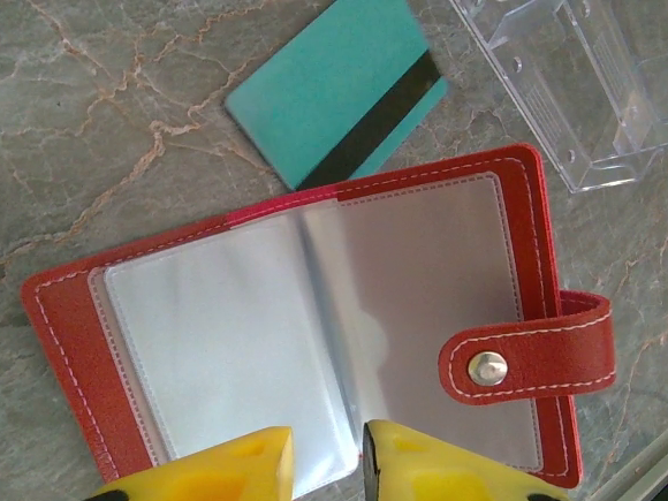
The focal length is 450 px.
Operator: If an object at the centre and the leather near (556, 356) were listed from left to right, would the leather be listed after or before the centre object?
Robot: After.
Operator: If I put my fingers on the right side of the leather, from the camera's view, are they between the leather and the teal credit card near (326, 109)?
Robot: No.
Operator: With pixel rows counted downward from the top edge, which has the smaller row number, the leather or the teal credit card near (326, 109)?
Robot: The teal credit card.
